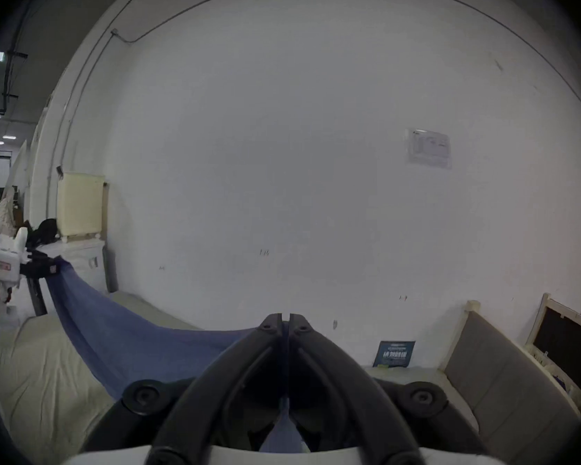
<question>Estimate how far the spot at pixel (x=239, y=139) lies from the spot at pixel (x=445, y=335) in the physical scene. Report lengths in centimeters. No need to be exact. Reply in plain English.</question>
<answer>The 3D distance between the spot at pixel (x=445, y=335) and the spot at pixel (x=239, y=139) comes to 133cm.</answer>
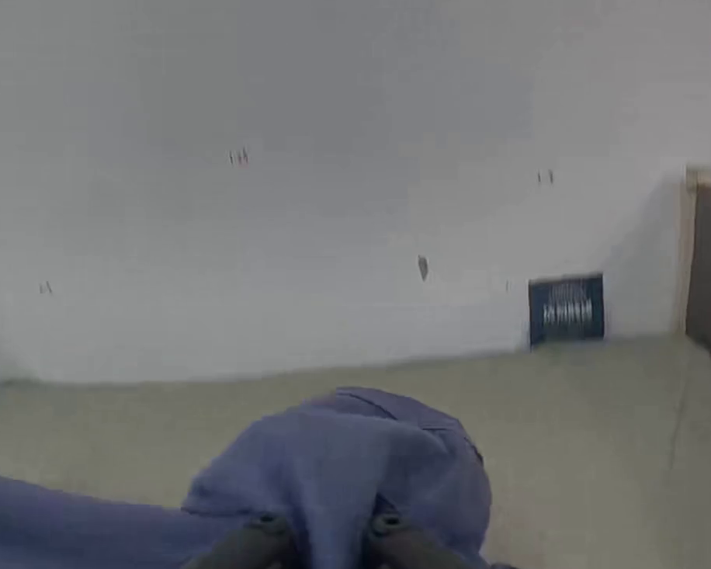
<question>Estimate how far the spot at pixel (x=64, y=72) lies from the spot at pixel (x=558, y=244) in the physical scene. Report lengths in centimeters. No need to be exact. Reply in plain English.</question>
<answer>The 3D distance between the spot at pixel (x=558, y=244) and the spot at pixel (x=64, y=72) comes to 118cm.</answer>
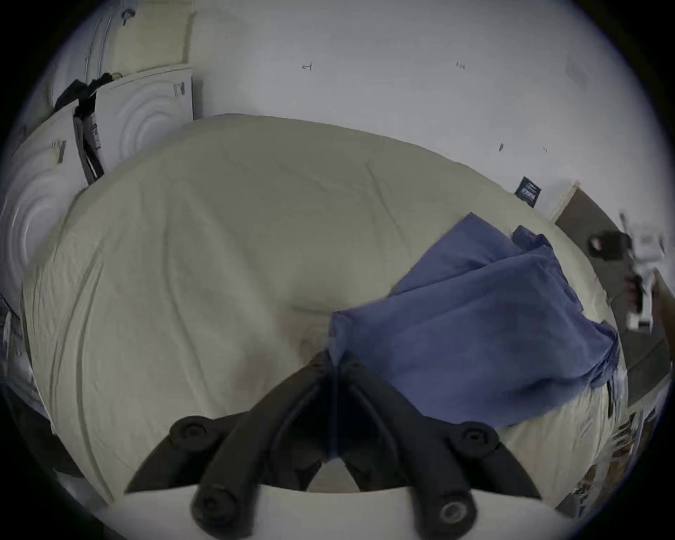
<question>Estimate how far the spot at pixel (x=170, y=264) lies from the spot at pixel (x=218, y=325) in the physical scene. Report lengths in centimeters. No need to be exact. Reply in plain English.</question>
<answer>The 3D distance between the spot at pixel (x=218, y=325) and the spot at pixel (x=170, y=264) comes to 9cm.</answer>
